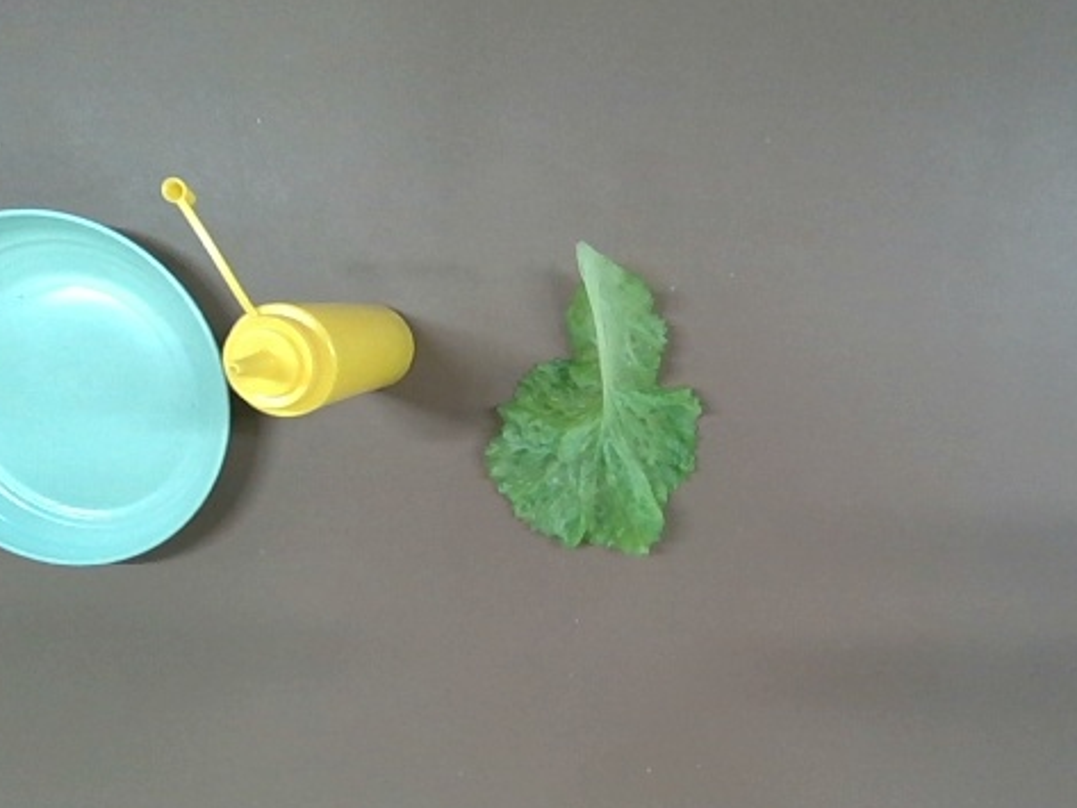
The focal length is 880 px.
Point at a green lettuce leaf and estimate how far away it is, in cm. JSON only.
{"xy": [599, 426], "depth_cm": 49.4}
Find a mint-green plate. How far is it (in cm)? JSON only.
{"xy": [53, 385], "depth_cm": 50.8}
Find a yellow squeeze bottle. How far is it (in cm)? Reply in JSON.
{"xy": [319, 358], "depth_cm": 37.1}
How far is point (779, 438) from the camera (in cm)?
51.3
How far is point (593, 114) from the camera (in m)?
0.473
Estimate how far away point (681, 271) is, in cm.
49.2
